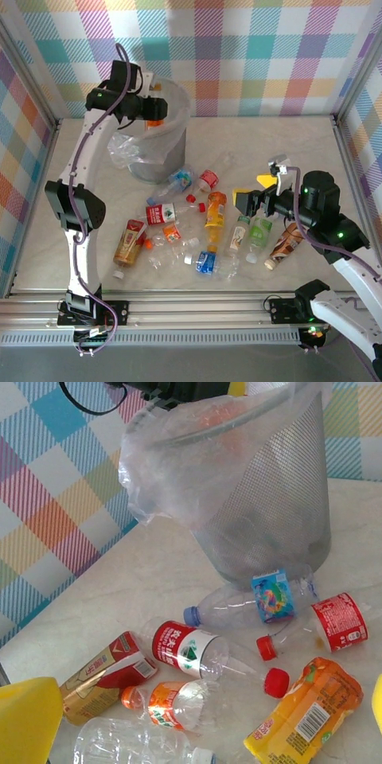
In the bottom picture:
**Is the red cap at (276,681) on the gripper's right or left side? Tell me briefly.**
Confirmed: right.

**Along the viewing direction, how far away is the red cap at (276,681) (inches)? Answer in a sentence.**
It's roughly 14.0 inches from the lens.

